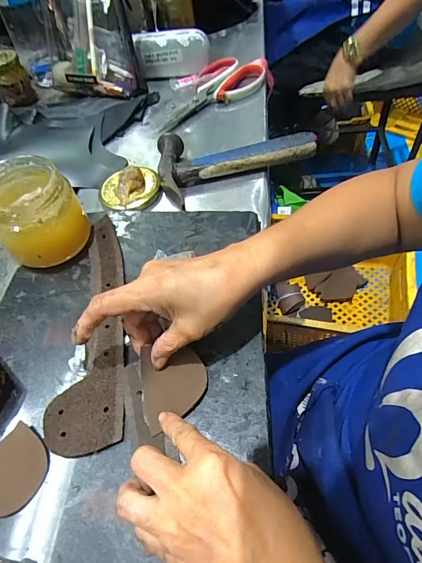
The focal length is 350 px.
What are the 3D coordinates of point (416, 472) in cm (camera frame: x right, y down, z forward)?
(10.7, 10.1, 17.2)

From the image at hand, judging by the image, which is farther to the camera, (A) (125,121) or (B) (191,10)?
(B) (191,10)

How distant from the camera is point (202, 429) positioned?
263 millimetres

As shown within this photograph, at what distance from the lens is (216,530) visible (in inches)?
6.91

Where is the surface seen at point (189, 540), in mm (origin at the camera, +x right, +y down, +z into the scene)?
(-11, 140, 176)

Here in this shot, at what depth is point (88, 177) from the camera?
533mm

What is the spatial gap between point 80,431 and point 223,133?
1.538ft

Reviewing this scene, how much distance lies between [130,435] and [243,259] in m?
0.158

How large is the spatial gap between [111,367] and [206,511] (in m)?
0.149

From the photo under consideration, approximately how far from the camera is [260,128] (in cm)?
55.5

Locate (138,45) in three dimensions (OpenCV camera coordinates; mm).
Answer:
(-121, -388, 646)

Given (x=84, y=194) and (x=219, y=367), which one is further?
(x=84, y=194)

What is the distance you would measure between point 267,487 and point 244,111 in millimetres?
564

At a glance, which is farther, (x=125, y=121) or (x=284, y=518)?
(x=125, y=121)

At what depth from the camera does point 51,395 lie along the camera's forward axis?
0.290 m

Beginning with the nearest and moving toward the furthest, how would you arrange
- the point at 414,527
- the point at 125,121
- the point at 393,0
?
the point at 414,527
the point at 125,121
the point at 393,0

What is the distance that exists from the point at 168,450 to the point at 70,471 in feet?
0.242

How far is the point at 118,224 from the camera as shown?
39.3 centimetres

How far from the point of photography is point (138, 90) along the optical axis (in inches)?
24.86

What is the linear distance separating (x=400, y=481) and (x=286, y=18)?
4.079 feet

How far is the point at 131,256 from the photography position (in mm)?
373

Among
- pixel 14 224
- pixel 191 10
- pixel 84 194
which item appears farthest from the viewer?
pixel 191 10

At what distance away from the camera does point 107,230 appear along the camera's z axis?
0.388 m
